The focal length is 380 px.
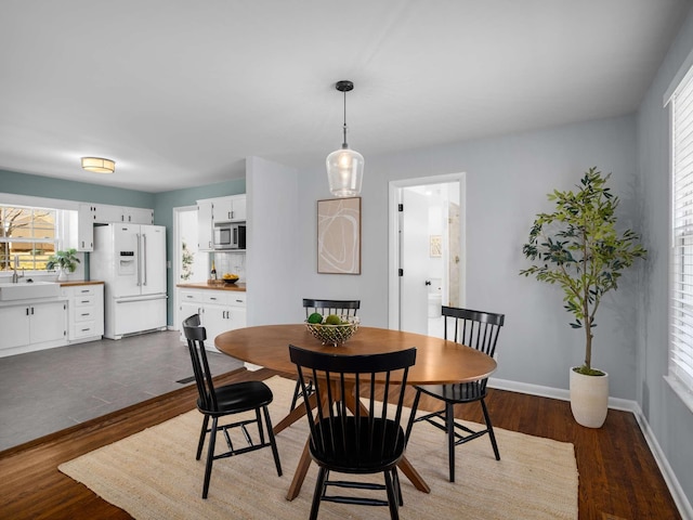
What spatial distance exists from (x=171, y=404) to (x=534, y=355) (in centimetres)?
330

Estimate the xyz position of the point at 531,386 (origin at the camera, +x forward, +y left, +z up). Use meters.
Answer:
(3.61, -1.73, -1.18)

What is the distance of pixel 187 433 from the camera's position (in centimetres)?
277

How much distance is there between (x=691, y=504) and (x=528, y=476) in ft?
2.37

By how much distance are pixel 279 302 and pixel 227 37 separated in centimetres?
326

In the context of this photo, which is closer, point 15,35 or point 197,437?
point 15,35

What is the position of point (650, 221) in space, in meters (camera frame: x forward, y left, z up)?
(2.75, -2.17, 0.27)

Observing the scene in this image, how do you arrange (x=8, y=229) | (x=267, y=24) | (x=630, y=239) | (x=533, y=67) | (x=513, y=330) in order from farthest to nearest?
(x=8, y=229) > (x=513, y=330) > (x=630, y=239) > (x=533, y=67) > (x=267, y=24)

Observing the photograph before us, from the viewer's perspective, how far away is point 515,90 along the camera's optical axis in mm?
2742

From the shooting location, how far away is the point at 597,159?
10.9ft

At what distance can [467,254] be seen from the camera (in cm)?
390

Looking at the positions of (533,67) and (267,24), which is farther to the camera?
(533,67)

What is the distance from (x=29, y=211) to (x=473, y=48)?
20.9 feet

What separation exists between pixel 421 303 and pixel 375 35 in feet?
11.6

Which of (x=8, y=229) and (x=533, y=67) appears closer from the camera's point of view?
(x=533, y=67)

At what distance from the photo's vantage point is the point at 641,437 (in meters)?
2.75

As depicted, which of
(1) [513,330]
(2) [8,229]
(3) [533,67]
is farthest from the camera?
(2) [8,229]

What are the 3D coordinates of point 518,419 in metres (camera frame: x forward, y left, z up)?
(3.05, -1.36, -1.27)

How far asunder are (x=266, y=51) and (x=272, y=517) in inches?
98.2

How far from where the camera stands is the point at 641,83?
264 centimetres

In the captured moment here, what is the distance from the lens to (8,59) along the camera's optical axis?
7.49 feet

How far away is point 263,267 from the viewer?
4.56m

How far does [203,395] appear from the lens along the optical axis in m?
2.16
